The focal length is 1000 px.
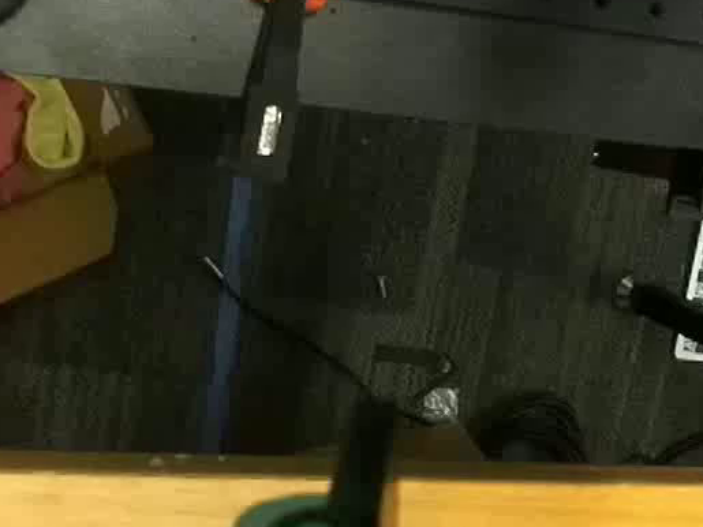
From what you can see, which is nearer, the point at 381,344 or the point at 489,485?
the point at 489,485

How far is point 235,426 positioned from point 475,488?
0.972m

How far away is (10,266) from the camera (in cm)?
103.1

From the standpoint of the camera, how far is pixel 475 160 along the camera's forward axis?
1311 millimetres

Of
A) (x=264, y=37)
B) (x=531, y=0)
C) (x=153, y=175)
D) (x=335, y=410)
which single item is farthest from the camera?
(x=335, y=410)

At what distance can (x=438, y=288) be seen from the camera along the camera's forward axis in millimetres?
1339

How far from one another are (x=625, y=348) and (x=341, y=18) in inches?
42.51

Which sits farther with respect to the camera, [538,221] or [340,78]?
[538,221]

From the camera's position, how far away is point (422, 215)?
1.315 m

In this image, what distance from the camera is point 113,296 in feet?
4.206

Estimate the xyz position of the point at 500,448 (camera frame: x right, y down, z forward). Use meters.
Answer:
(0.210, 0.260, 1.384)

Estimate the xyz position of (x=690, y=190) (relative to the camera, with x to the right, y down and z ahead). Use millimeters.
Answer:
(174, -38, 500)

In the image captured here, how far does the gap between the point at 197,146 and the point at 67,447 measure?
1.368 feet

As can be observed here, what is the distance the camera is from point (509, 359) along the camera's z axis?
4.506 ft

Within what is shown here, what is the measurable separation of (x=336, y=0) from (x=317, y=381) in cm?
96.6

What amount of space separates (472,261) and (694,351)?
36.6cm

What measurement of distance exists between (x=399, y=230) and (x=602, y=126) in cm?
87.9

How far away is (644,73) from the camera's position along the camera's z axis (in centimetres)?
43.4

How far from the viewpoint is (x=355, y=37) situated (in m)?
0.416

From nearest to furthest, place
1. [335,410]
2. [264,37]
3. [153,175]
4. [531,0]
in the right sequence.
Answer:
[264,37] → [531,0] → [153,175] → [335,410]

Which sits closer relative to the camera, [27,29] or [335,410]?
[27,29]

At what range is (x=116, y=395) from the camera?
4.291 feet

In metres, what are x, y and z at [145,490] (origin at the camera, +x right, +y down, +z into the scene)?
(-0.075, 0.084, 0.376)
